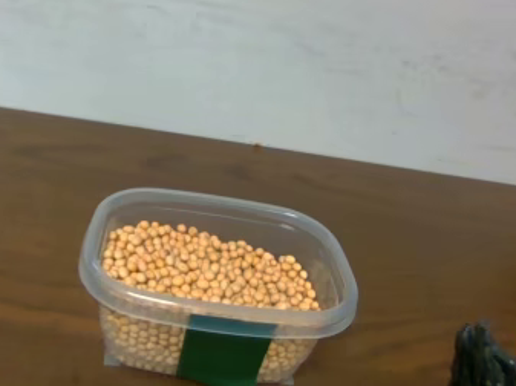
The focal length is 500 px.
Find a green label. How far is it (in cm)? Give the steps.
Pixel: (221, 359)
Endpoints: (185, 343), (262, 361)
Apparent span = sqrt((262 - 185)^2 + (361 - 343)^2) = 79 px
Real span ≈ 4.5 cm
Depth = focal length * real span / apparent span = 500 * 4.5 / 79 = 28.5 cm
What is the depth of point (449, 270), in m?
0.44
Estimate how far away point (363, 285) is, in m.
0.40
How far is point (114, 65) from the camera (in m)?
0.57
